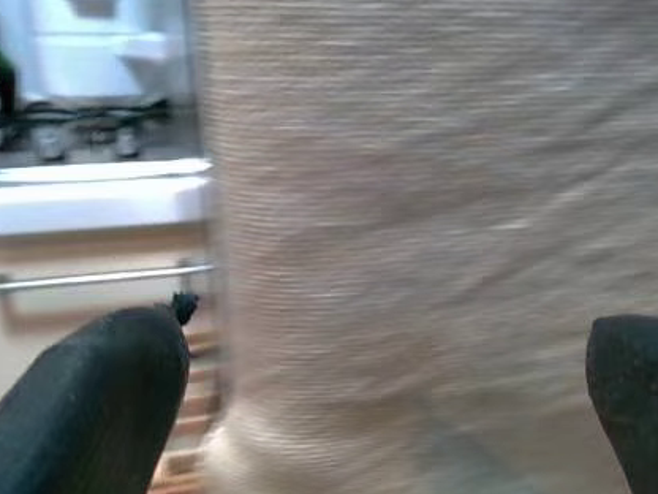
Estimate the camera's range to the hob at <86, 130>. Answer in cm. 79.9
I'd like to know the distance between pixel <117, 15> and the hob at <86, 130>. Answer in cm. 17.0
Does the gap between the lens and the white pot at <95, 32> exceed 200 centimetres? Nope
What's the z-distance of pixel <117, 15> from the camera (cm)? 85.2
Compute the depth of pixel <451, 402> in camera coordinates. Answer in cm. 18.1
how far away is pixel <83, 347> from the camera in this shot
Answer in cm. 7.8
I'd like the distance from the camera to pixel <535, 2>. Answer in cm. 15.0
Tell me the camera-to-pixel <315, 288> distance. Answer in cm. 16.5
